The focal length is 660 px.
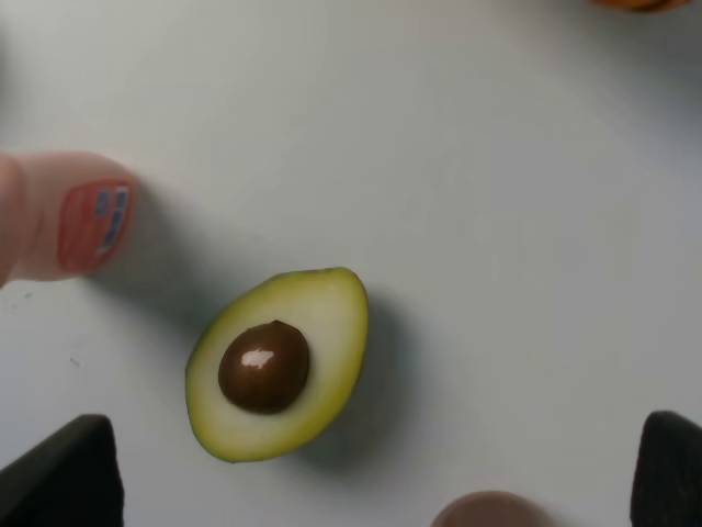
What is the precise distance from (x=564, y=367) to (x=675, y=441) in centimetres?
19.5

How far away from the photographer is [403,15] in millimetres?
284

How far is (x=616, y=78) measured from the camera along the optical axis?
27.9 centimetres

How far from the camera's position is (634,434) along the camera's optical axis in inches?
11.57

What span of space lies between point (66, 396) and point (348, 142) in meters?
0.178

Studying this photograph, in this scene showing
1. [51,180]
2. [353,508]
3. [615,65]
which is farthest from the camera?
[353,508]

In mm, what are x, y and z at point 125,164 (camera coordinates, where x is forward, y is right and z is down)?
(300, -101, -47)

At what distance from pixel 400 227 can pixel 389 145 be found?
0.036 meters

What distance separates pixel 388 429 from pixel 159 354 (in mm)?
112

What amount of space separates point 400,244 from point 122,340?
0.137 meters

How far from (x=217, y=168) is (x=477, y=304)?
0.131m

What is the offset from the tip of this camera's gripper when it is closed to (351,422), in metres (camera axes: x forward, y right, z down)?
(0.186, -0.004, 0.040)

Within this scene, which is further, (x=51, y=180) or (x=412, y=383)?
(x=412, y=383)

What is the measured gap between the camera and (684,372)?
28.8cm

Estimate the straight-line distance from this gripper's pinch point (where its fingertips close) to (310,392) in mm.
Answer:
150

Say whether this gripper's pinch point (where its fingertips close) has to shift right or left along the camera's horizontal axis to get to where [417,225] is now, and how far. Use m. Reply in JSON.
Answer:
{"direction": "right", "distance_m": 0.025}

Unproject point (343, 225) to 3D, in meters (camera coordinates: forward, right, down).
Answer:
(0.294, -0.002, -0.019)

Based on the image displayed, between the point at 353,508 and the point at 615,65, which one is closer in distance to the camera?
the point at 615,65

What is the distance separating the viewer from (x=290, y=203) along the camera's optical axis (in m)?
0.296

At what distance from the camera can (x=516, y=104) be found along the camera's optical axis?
283 millimetres

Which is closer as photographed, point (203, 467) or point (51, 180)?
point (51, 180)

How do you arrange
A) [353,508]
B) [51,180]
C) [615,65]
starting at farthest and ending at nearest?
[353,508]
[615,65]
[51,180]

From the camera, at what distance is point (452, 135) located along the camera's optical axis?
287 mm

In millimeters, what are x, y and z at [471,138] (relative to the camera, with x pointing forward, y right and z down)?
(286, 53, -56)

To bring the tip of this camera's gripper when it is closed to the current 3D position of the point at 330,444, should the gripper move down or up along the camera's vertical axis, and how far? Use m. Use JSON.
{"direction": "down", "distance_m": 0.051}

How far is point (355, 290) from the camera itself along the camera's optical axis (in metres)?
0.270

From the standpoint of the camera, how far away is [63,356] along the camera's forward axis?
313 millimetres
